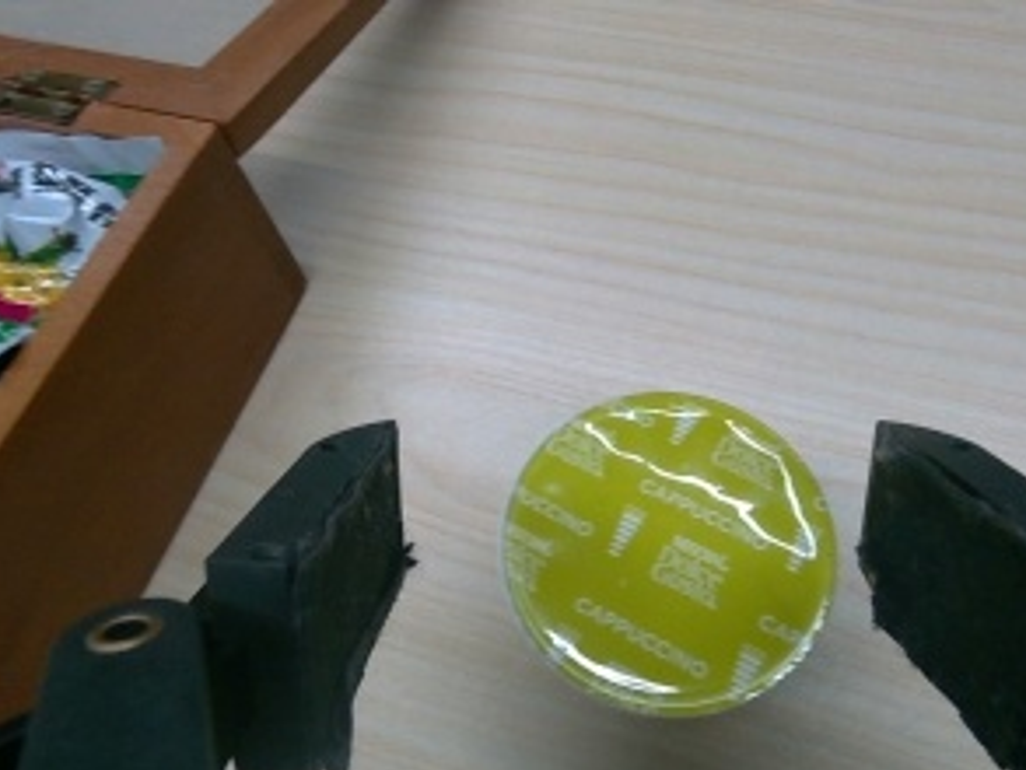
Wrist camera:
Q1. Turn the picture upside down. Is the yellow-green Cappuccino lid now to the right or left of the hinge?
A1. left

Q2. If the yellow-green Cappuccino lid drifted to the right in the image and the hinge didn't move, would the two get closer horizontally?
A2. no

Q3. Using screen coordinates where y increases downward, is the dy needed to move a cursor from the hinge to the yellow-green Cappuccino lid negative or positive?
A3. positive

